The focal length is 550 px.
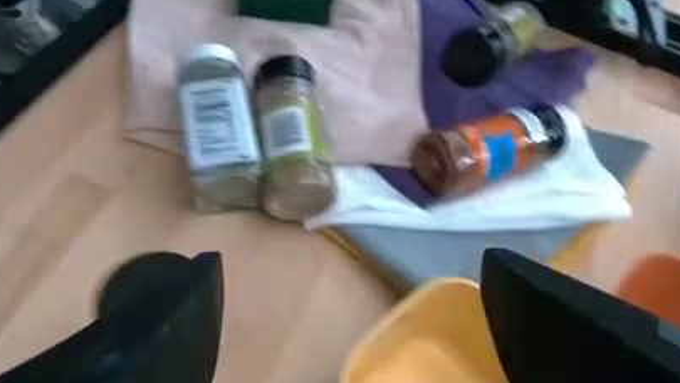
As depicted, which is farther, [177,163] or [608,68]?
[608,68]

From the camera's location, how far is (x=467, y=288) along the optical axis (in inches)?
11.37

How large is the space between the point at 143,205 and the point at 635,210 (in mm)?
361

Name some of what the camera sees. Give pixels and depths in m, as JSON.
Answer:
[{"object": "yellow tray", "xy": [432, 367], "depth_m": 0.319}]

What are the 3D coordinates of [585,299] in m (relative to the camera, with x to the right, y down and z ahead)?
(0.037, 0.016, 0.086)

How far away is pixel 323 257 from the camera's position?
35.0 centimetres

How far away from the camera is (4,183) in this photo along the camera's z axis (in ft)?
1.084

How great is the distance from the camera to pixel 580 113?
0.489 meters

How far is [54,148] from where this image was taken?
35.4 centimetres

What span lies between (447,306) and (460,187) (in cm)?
9.2

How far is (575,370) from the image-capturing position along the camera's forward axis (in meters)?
0.080

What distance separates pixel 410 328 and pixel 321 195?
9.2 centimetres

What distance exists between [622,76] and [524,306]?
513 mm

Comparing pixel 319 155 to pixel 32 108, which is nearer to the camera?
pixel 319 155

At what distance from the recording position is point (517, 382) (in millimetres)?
96

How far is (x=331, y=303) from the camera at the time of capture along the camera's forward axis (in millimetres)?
332

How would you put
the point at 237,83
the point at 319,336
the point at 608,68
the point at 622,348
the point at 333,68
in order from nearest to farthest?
1. the point at 622,348
2. the point at 319,336
3. the point at 237,83
4. the point at 333,68
5. the point at 608,68

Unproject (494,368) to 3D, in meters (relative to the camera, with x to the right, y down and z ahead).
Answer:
(0.084, 0.098, 0.309)
